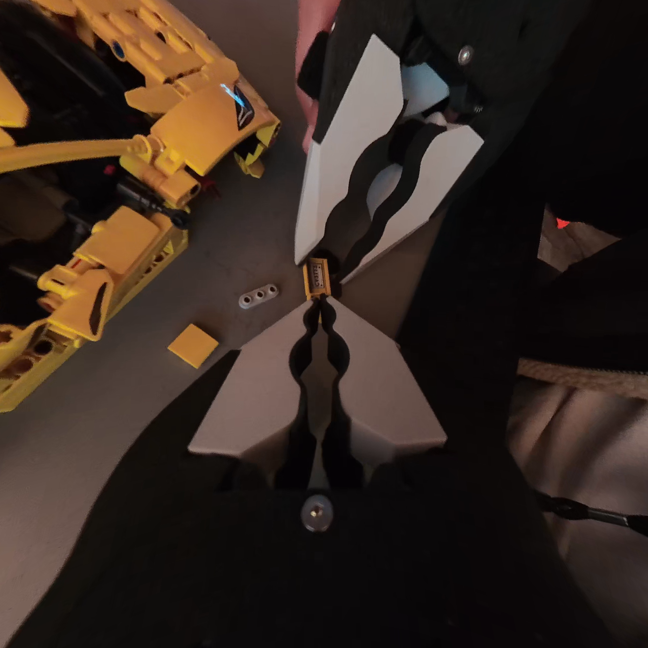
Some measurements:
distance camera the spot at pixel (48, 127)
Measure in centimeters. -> 9.5
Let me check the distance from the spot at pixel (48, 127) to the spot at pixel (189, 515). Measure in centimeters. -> 13.4
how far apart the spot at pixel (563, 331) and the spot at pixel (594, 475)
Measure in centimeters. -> 9.7
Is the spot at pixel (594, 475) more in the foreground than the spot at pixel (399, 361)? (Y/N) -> N
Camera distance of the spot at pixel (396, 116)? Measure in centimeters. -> 11.7
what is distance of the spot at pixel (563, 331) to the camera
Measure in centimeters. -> 20.5
